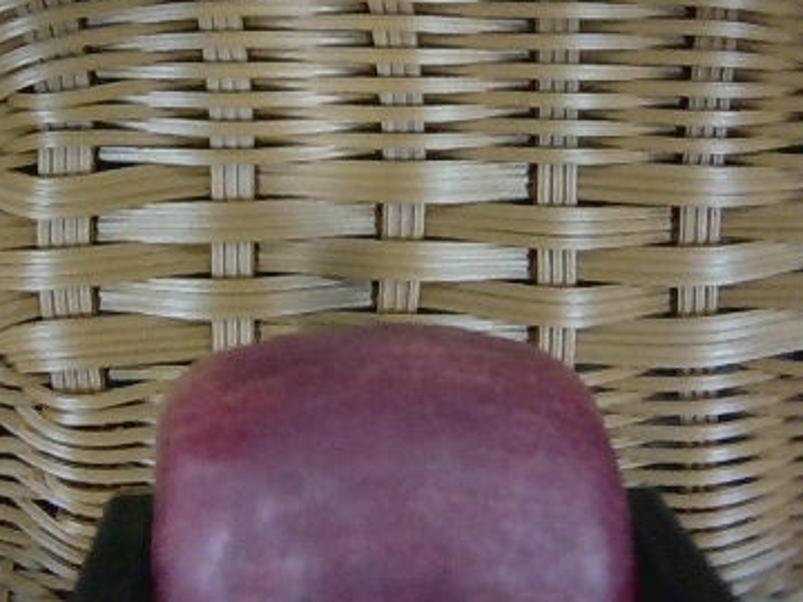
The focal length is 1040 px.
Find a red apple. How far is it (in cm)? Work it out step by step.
Location: (391, 505)
Edges: (157, 513), (625, 513)
Size in the image = 625 - 157 = 468 px
Actual size ≈ 6.2 cm
Distance = focal length · actual size / size in the image = 1040 · 6.2 / 468 = 13.8 cm
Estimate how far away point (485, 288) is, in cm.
21.5
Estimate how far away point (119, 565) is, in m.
0.135
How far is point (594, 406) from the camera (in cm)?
15.2
